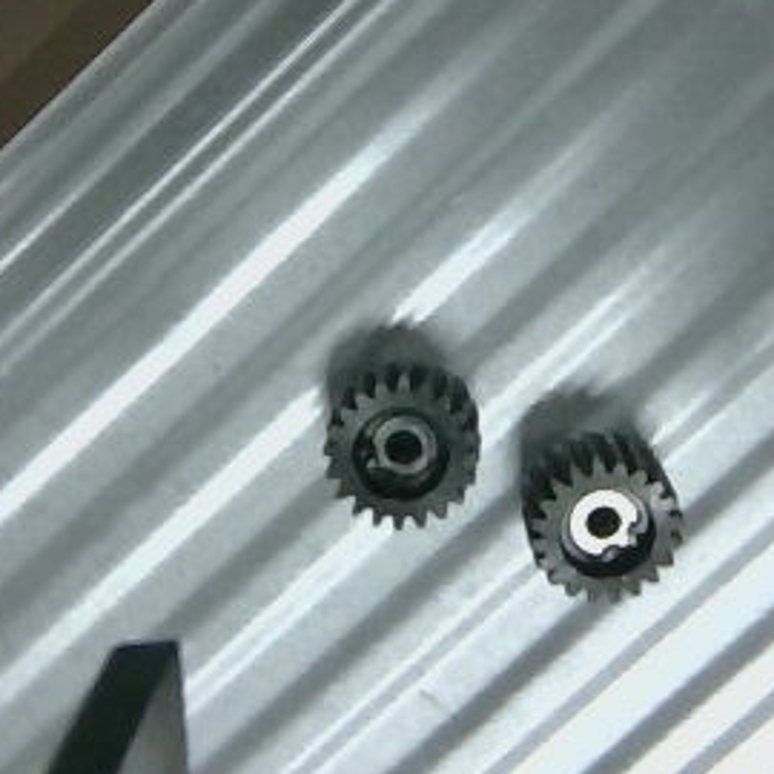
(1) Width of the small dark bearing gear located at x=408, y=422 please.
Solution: 2 cm
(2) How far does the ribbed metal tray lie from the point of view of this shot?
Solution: 18 cm
